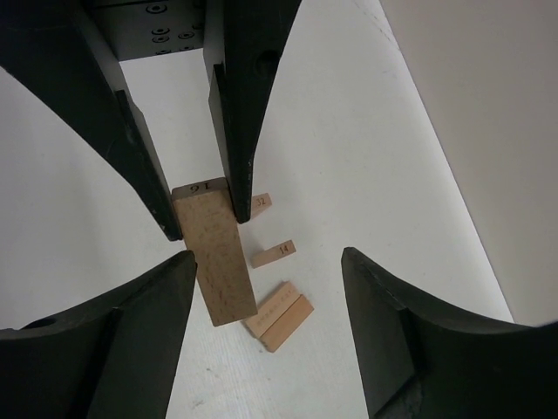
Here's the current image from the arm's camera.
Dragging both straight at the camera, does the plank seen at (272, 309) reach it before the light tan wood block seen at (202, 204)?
no
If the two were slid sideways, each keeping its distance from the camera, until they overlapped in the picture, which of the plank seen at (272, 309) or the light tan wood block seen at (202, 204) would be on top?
the light tan wood block
